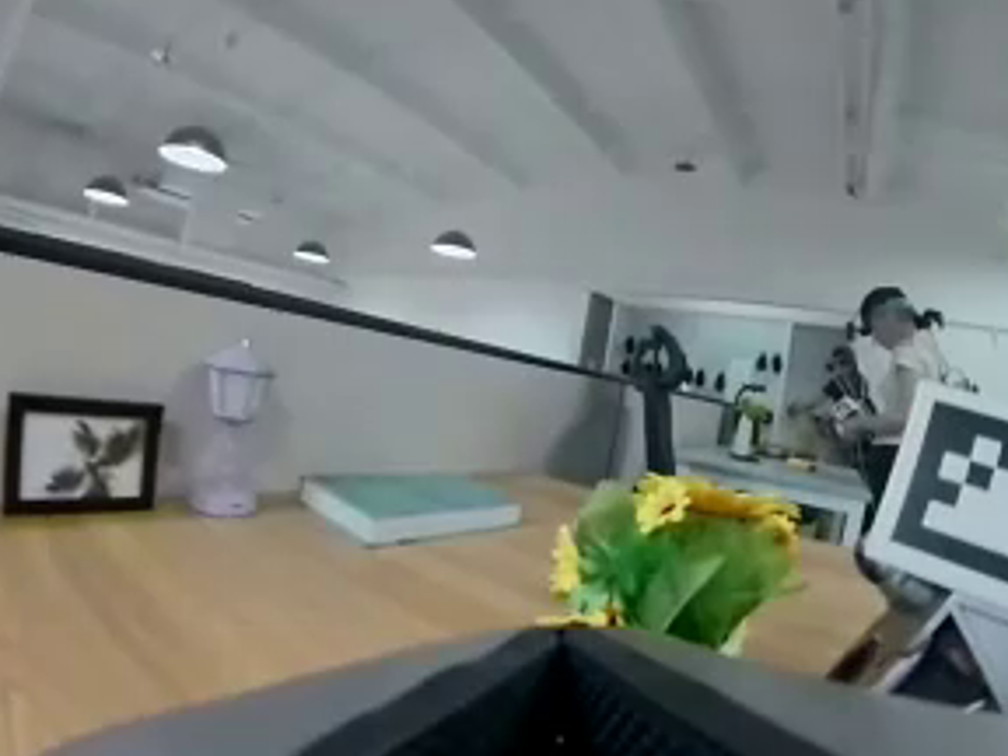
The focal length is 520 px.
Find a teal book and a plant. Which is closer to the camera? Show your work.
Teal book: pixel (418, 509), depth ≈ 58.4 cm
Plant: pixel (666, 554), depth ≈ 26.2 cm
Depths: 26.2 < 58.4
Closer: plant
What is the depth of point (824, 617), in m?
0.49
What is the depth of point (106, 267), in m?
0.42
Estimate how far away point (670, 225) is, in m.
5.79
